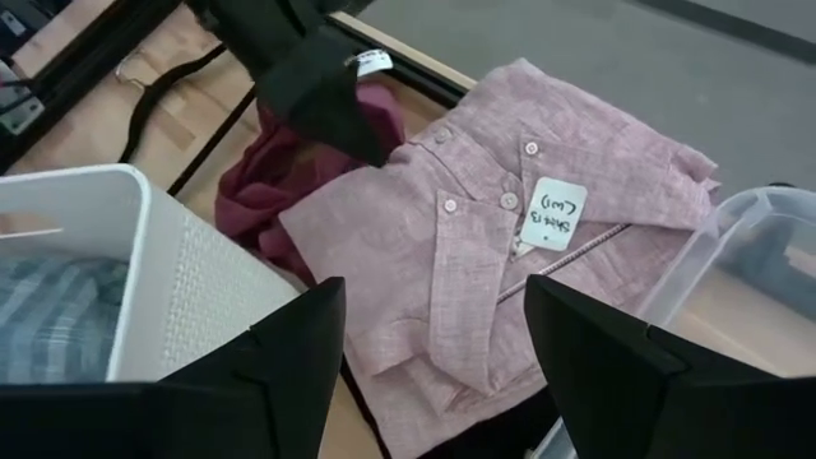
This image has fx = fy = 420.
Please check if the fingers are aligned to the pink shirt at (406, 228) within 3.9 centimetres. Yes or no?
Answer: No
Forward distance along the approach axis, fingertips to the blue striped cloth at (60, 292)?
Answer: About 11.1 centimetres
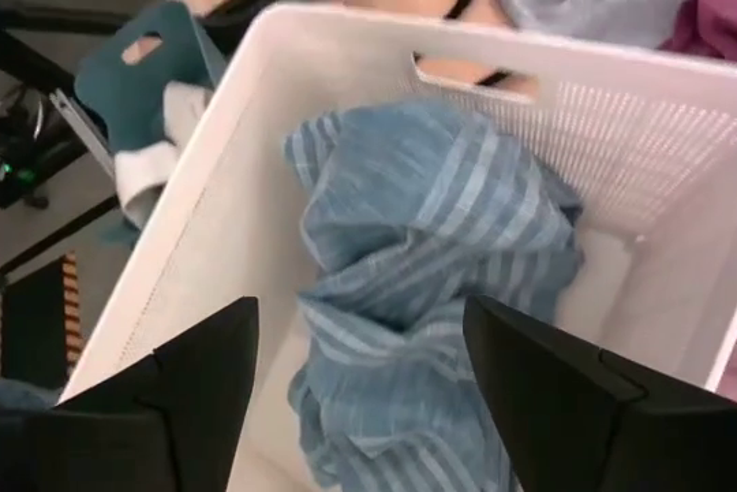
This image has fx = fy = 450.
Forward distance along the approach axis, fingertips to the maroon cloth at (721, 26)?
Answer: About 26.6 centimetres
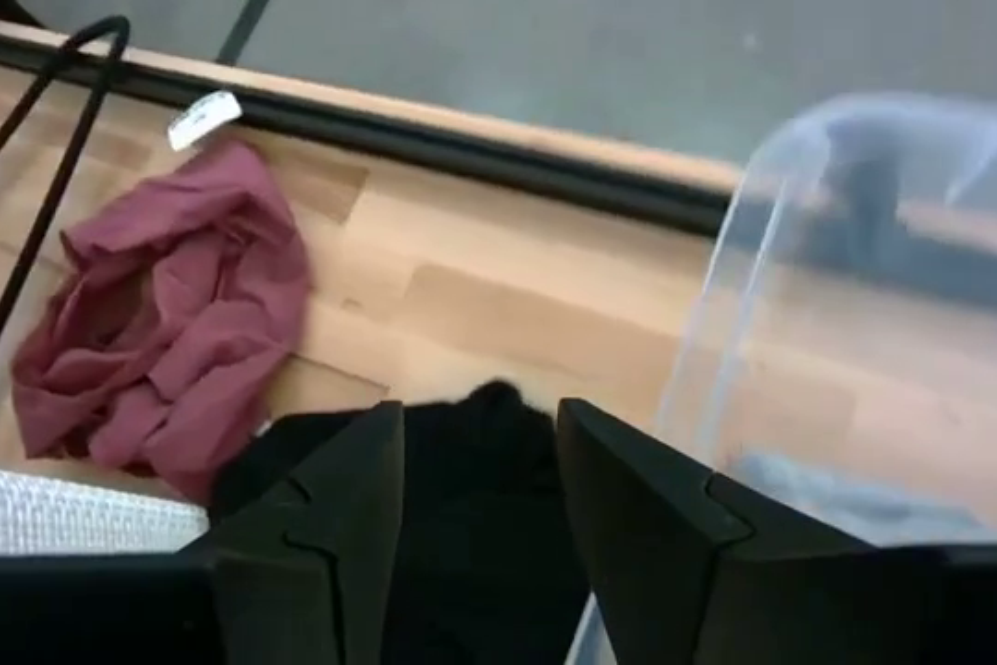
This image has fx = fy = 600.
Forward distance along the approach axis, fingertips to the maroon cloth at (163, 340)?
Answer: About 21.7 centimetres
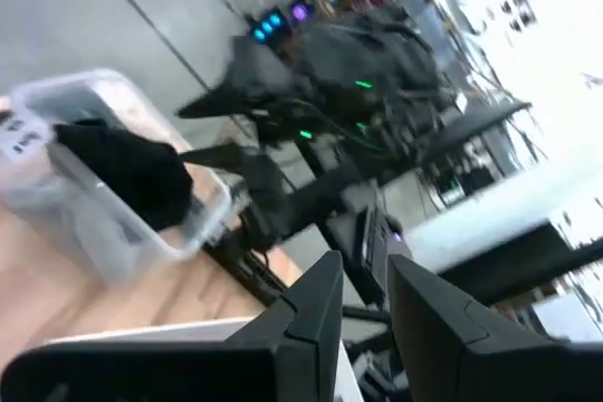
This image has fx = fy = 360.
Forward distance along the approach axis, fingertips to the small white tag at (20, 137)?
Answer: About 28.1 centimetres
